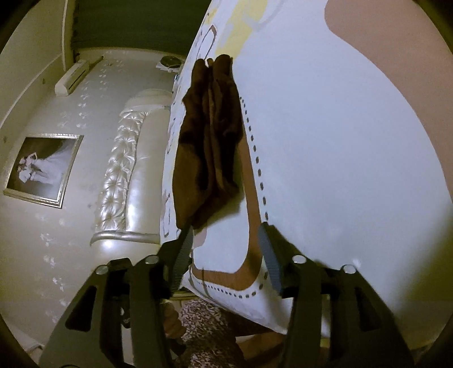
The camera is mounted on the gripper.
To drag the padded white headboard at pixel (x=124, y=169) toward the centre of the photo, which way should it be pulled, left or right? Right
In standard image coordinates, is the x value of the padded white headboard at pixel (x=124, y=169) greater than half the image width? No
